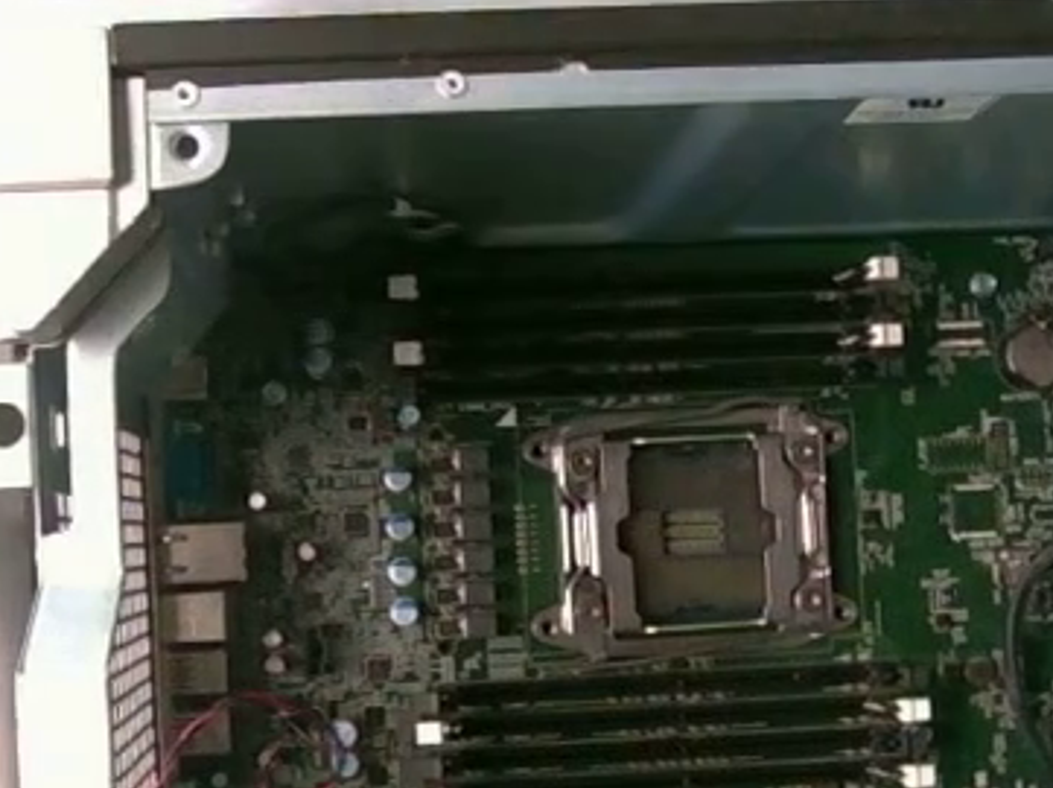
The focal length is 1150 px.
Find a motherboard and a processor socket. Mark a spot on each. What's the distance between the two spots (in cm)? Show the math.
Motherboard: at (587, 570), depth ≈ 35.7 cm
Processor socket: at (692, 512), depth ≈ 36.0 cm
Offset across the image ≈ 3.8 cm
Depth offset = 36.0 − 35.7 = 0.3 cm
Distance = √(offset across the image² + depth offset²) = √(3.8² + 0.3²) = 3.8 cm
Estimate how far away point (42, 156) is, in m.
0.212
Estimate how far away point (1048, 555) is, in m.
0.344
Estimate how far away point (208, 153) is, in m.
0.215
